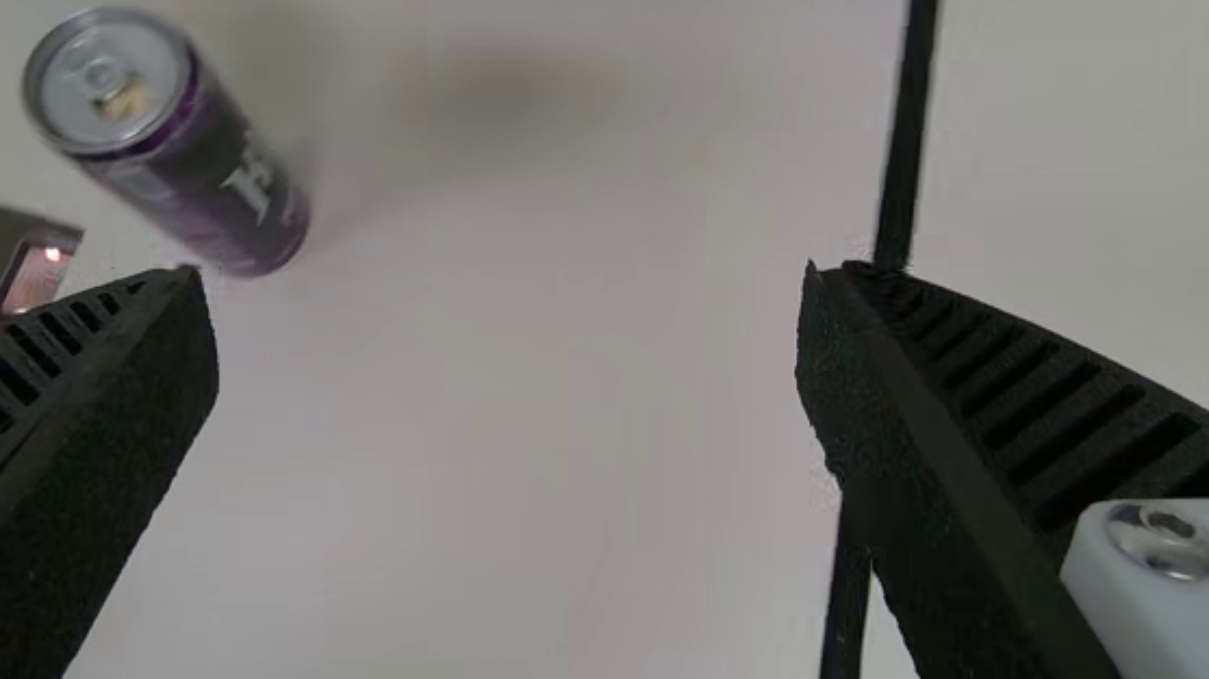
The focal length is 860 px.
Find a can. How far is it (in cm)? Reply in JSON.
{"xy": [176, 148], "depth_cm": 29.1}
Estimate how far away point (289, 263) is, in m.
0.418
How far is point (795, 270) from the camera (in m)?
0.426
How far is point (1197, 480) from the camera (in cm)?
7.2
